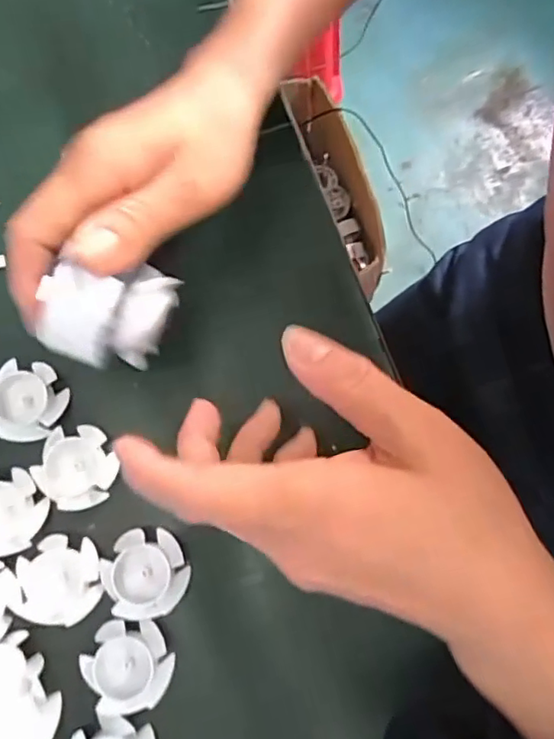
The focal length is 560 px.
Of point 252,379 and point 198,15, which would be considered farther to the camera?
point 198,15

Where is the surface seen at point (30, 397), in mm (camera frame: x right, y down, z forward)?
(-130, 15, 297)

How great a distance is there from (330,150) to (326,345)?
2.529 ft

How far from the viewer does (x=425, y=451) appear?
0.185 metres

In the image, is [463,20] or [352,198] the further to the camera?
[463,20]

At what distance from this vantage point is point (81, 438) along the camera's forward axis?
28.4 centimetres

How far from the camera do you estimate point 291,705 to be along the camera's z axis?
33.3 cm

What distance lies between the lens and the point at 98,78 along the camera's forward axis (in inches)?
13.56

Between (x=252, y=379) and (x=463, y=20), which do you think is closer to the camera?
(x=252, y=379)

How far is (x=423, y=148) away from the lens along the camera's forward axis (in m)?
1.122

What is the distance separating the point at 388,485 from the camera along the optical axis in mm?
177

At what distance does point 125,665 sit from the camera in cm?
26.7

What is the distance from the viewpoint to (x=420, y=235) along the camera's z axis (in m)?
1.099

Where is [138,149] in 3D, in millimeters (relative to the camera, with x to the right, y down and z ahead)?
(-54, -86, 220)

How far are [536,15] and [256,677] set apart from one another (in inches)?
51.33

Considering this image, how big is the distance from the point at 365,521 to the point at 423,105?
1144 mm

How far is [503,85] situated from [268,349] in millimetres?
1103

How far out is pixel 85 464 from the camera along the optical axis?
281mm

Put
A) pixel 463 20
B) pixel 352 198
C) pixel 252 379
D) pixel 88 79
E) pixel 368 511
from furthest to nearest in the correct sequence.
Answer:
pixel 463 20 → pixel 352 198 → pixel 88 79 → pixel 252 379 → pixel 368 511

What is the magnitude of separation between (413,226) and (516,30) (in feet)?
1.481

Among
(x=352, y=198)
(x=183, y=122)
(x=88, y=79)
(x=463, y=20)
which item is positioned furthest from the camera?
(x=463, y=20)

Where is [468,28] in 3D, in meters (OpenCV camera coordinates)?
(0.379, -0.673, 1.112)

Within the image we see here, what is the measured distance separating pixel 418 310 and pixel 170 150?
331mm
